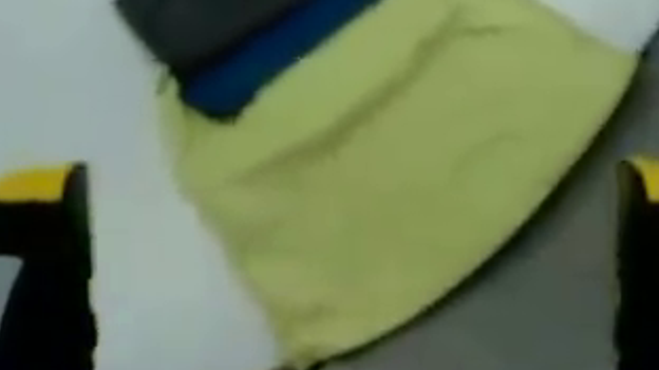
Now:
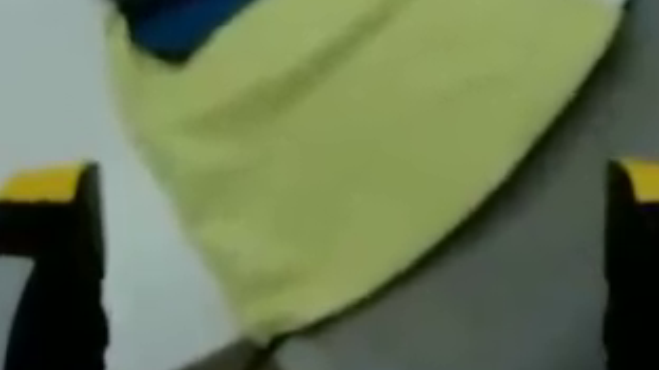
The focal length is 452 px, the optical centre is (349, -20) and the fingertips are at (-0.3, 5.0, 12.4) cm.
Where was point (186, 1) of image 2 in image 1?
[232, 62]
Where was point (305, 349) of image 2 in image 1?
out of view
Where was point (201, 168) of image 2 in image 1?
[246, 216]
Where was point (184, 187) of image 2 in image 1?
[230, 234]
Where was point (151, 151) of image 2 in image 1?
[199, 202]
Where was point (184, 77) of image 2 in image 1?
[231, 134]
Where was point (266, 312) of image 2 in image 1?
[305, 342]
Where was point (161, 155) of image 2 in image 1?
[209, 206]
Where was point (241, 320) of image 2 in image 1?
[283, 350]
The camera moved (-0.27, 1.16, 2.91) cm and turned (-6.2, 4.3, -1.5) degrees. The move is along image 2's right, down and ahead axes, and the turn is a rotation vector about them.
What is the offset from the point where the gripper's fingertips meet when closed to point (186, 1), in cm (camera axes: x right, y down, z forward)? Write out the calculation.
Same point in image 1: (232, 62)
Lens distortion: too large to triangulate
Depth ≈ 32.3 cm
Right of the camera ≈ -12.2 cm
Down from the camera ≈ 1.6 cm
Offset = (right, down, depth) - fingertips = (-12.2, 1.6, 32.3) - (-0.3, 5.0, 12.4) = (-11.9, -3.4, 19.9) cm
Between the fingers? no
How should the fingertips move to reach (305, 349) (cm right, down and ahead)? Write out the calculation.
Same point in image 1: out of view, so can't triangulate
Depth ≈ 17.0 cm
Right of the camera ≈ -2.2 cm
Down from the camera ≈ 18.7 cm
Offset = (right, down, depth) - fingertips = (-2.2, 18.7, 17.0) - (-0.3, 5.0, 12.4) = (-1.9, 13.7, 4.6) cm
Between the fingers? no
